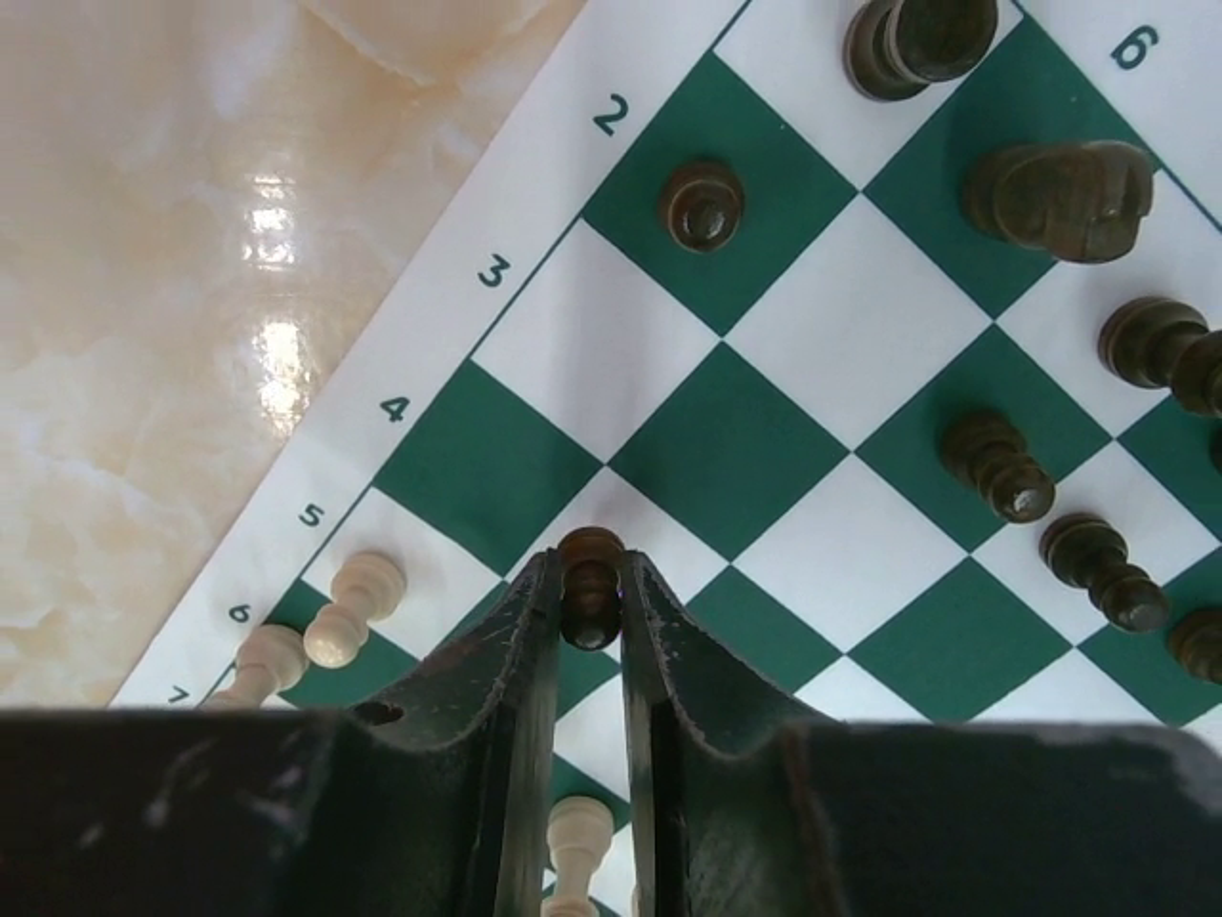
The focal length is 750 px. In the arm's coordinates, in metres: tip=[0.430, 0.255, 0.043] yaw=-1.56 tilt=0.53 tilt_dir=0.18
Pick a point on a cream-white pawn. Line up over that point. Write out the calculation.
Cream-white pawn: pixel (367, 587)
Spot straight below the gripper: (592, 566)
Offset right in the picture ≈ -0.053 m
Offset up in the picture ≈ -0.015 m
Picture right, in the arm's axes = (cos(yaw), sin(yaw)) = (cos(-1.56), sin(-1.56)) = (0.011, -1.000)
Picture up, in the arm's axes = (-sin(yaw), cos(yaw)) = (1.000, 0.011)
Move = offset right × picture right + offset up × picture up = -0.053 × (0.011, -1.000) + (-0.015) × (1.000, 0.011) = (-0.016, 0.053) m
Target = tip + move = (0.430, 0.255) + (-0.016, 0.053) = (0.414, 0.308) m
Length of the move = √((-0.016)² + 0.053²) = 0.055 m
Lined up before moving (within 0.02 m)? 0.055 ≥ 0.02, so no
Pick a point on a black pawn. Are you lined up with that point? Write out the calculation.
Black pawn: pixel (1083, 549)
Spot straight below the gripper: (592, 566)
Offset right in the picture ≈ 0.100 m
Offset up in the picture ≈ 0.003 m
Picture right, in the arm's axes = (cos(yaw), sin(yaw)) = (cos(-1.56), sin(-1.56)) = (0.011, -1.000)
Picture up, in the arm's axes = (-sin(yaw), cos(yaw)) = (1.000, 0.011)
Move = offset right × picture right + offset up × picture up = 0.100 × (0.011, -1.000) + 0.003 × (1.000, 0.011) = (0.004, -0.100) m
Target = tip + move = (0.430, 0.255) + (0.004, -0.100) = (0.434, 0.155) m
Length of the move = √(0.004² + (-0.100)²) = 0.100 m
Lined up (within 0.02 m)? 0.100 ≥ 0.02, so no
